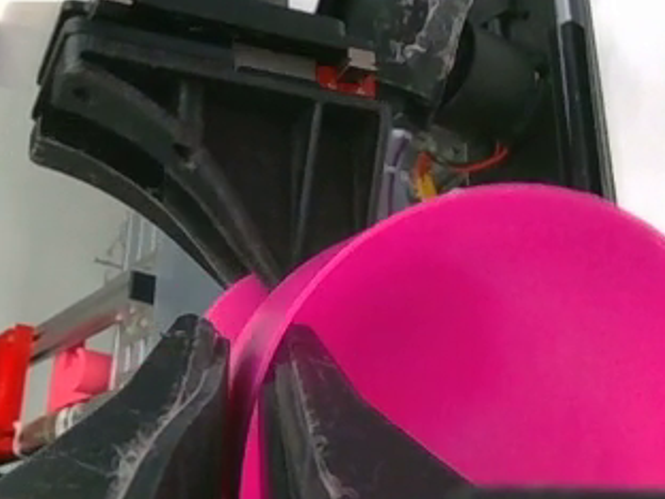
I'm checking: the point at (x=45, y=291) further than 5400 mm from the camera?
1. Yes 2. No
2. No

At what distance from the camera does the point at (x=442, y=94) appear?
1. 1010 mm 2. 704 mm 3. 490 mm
3. 490 mm

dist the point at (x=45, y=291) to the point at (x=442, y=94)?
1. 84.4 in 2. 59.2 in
1. 84.4 in

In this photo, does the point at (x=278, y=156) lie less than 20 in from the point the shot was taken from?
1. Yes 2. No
1. Yes

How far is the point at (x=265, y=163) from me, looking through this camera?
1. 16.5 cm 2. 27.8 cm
2. 27.8 cm

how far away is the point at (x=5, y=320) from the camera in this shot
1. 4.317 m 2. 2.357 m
2. 2.357 m

